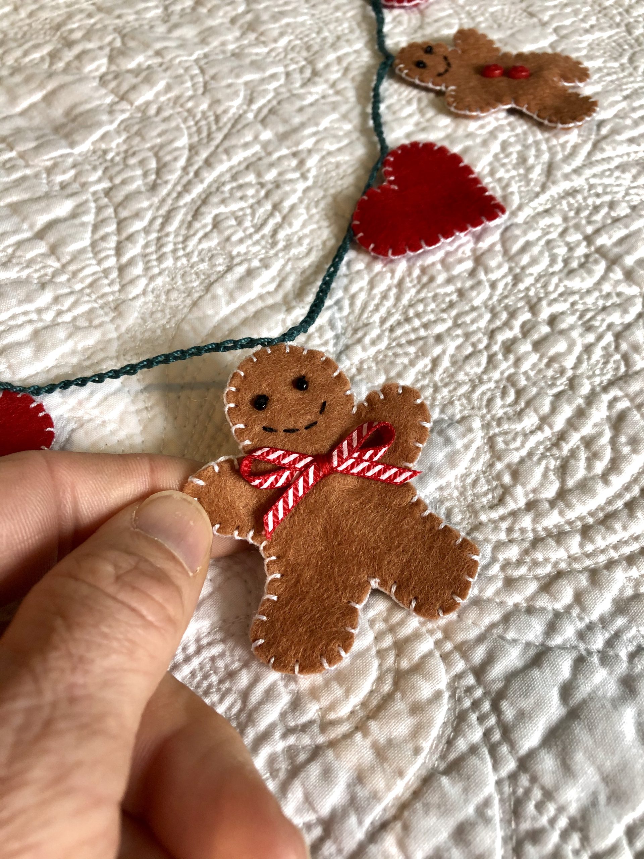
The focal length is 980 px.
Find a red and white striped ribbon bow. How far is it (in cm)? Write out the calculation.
Pixel: (320, 467)
Edges: (252, 485), (391, 445)
Size in the image = √((391 - 252)² + (485 - 445)²) = 145 px
Actual size ≈ 3.1 cm
Distance from the camera = focal length · actual size / size in the image = 980 · 3.1 / 145 = 21.0 cm
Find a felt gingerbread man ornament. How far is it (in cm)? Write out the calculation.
Pixel: (328, 504)
Edges: (279, 347), (346, 654)
Size in the image = √((346 - 279)² + (654 - 347)²) = 314 px
Actual size ≈ 6.6 cm
Distance from the camera = focal length · actual size / size in the image = 980 · 6.6 / 314 = 20.6 cm
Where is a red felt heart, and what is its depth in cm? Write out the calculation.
Pixel: (422, 203)
Edges: (354, 227), (481, 182)
Size in the image = √((481 - 354)² + (227 - 182)²) = 135 px
Actual size ≈ 3.6 cm
Distance from the camera = focal length · actual size / size in the image = 980 · 3.6 / 135 = 26.1 cm
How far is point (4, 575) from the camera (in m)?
0.203
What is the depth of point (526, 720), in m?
0.192
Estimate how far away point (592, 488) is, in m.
0.219
